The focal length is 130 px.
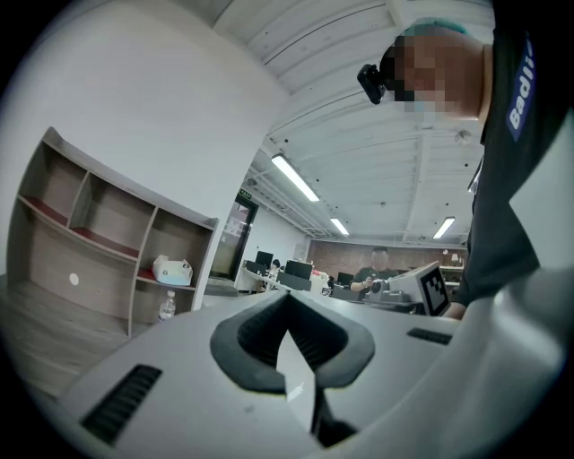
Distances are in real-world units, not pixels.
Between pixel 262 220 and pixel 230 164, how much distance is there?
3.432 metres

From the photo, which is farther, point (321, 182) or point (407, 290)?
point (321, 182)

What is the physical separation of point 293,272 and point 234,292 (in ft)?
5.139

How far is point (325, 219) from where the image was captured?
4365 millimetres

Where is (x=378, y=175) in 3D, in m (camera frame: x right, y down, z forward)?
(1.586, -0.902, 1.996)

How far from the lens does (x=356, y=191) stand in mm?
2632

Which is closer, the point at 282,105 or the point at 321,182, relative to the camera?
the point at 282,105

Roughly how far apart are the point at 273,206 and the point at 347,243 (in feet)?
10.233

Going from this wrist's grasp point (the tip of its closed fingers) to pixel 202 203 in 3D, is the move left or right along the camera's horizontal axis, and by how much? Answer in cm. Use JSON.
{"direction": "left", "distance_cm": 43.5}

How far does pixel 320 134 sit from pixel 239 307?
212.6 centimetres

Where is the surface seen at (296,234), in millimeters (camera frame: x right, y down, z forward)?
(355, 269, 5091)

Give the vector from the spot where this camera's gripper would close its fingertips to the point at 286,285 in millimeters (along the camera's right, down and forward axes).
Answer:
(-18, 1114, 2471)

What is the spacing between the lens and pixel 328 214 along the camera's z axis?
3768 mm

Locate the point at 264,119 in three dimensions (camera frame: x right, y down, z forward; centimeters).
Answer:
(-17.8, -84.2, 88.6)

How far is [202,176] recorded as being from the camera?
60.0 centimetres

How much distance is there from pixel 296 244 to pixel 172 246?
4693mm

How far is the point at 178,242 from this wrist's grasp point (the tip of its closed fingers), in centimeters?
66.2

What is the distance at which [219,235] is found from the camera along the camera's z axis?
69.3 centimetres

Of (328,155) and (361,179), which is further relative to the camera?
(361,179)

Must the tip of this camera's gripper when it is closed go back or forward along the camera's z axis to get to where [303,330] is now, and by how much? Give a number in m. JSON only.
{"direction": "back", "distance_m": 0.027}

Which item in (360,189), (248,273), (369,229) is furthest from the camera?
(369,229)

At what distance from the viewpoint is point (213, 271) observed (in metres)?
3.003

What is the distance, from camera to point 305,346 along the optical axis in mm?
79

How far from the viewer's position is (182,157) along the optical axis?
0.510 m

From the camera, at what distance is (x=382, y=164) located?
5.764ft

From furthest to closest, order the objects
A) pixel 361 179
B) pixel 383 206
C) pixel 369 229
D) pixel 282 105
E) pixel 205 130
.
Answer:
pixel 369 229, pixel 383 206, pixel 361 179, pixel 282 105, pixel 205 130

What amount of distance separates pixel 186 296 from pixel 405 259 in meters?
5.869
